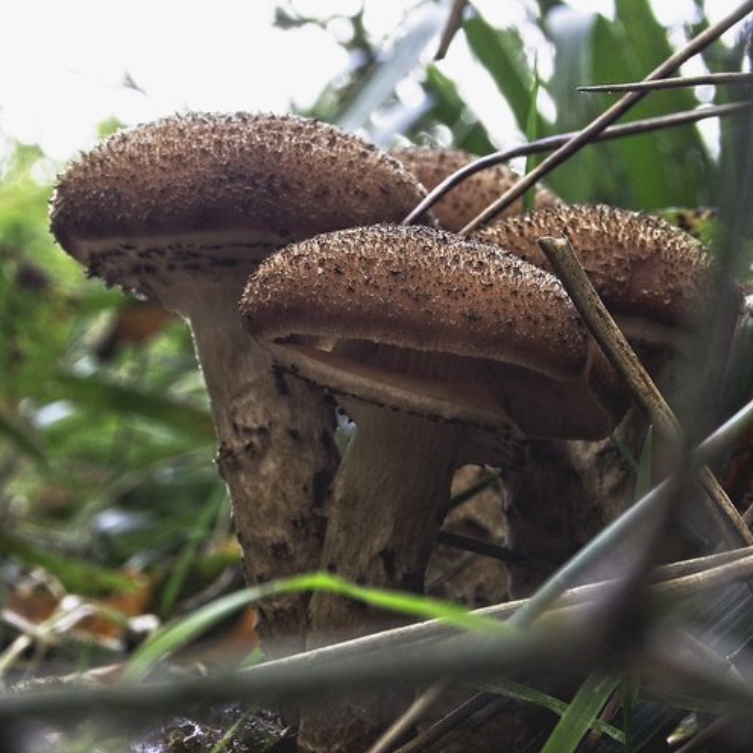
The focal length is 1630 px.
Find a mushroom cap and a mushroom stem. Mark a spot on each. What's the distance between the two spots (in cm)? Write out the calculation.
Mushroom cap: pixel (216, 198), depth ≈ 31.3 cm
Mushroom stem: pixel (374, 556), depth ≈ 32.1 cm
Gap in the image plane ≈ 7.5 cm
Depth gap = 32.1 - 31.3 = 0.8 cm
Total distance = √(gap in the image plane² + depth gap²) = √(7.5² + 0.8²) = 7.5 cm
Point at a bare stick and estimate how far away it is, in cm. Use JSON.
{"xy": [737, 18], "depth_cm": 28.7}
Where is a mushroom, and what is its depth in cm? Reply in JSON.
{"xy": [410, 406], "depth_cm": 30.6}
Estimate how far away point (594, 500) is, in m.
0.343
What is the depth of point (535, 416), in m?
0.313
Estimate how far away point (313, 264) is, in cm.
28.4
